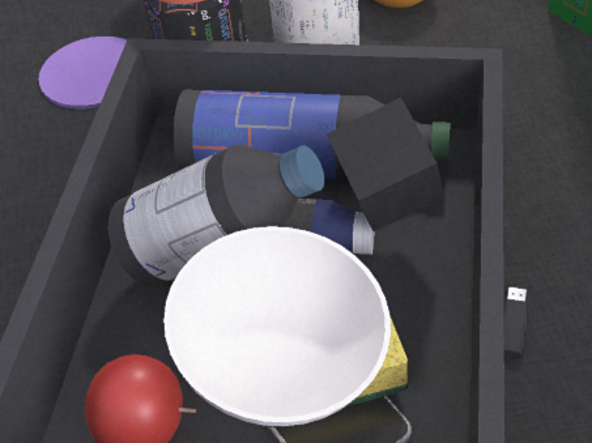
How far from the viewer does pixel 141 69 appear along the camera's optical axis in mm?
719

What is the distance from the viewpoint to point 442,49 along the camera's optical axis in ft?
2.237

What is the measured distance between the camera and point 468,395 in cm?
56.4

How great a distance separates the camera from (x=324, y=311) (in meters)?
0.547

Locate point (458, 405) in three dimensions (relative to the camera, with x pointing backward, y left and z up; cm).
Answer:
(-55.9, -10.4, -11.8)

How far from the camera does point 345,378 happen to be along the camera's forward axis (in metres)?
0.513

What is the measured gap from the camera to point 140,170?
2.372 ft

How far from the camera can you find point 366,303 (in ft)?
1.728

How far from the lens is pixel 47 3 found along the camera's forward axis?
0.898 meters

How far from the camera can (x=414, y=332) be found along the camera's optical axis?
1.963 ft
